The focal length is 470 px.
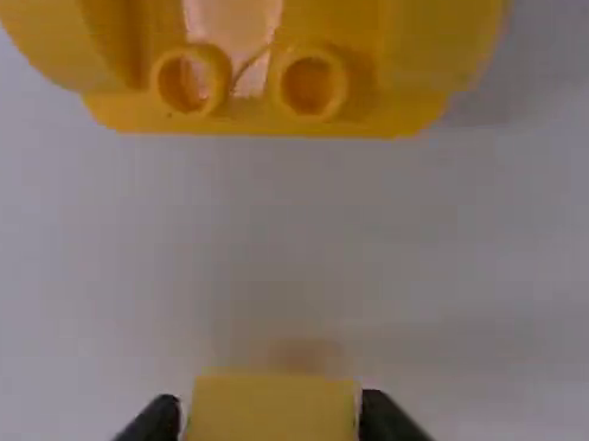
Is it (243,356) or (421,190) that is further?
(243,356)

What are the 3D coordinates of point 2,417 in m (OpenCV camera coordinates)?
(-0.090, 0.061, 0.135)

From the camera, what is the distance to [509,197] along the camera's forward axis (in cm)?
8.6

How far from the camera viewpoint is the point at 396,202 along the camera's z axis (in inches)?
3.48

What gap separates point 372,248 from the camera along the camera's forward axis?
0.093 metres

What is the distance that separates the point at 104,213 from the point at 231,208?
28mm

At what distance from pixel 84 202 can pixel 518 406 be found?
0.109 metres

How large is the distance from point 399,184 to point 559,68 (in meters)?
0.030

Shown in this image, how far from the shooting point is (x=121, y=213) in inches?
3.76

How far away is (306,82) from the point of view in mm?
56

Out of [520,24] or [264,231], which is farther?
[264,231]

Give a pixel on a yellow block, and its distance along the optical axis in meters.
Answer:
[270, 439], 0.083 meters

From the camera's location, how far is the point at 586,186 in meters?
0.084

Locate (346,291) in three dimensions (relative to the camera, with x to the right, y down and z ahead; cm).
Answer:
(1.1, 1.5, 9.9)

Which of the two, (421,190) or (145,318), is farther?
(145,318)

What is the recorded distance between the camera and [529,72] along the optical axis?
0.249ft

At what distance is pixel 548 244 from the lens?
0.293ft
